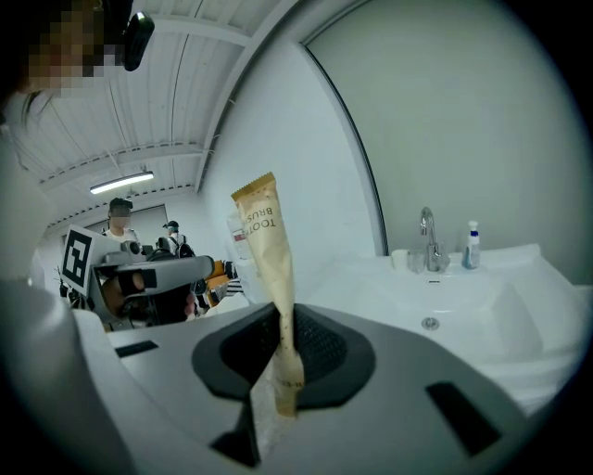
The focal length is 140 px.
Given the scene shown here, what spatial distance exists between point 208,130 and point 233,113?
45.7 centimetres

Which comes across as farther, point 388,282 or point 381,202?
point 381,202

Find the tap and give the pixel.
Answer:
(431, 255)

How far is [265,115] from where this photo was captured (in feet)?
3.102

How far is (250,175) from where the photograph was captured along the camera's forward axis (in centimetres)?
130.2

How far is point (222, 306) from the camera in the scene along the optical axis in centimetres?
130.0

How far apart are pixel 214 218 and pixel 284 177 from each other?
7.805 ft

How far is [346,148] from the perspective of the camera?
0.623 metres

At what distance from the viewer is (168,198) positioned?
2736 millimetres

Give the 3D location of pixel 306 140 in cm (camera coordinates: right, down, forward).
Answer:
(6.7, -58.4, 76.8)

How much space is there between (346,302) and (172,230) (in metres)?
2.795

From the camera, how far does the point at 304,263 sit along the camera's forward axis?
1.055 meters

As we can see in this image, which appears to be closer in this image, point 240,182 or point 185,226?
point 240,182

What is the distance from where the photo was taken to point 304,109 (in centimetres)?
70.5

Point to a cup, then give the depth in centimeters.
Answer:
(400, 260), 49.0 centimeters

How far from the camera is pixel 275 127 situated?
0.906 metres

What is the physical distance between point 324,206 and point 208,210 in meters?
3.099

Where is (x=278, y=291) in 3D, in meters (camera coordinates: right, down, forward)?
(-0.013, 0.043, 0.101)

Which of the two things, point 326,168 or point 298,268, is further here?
point 298,268
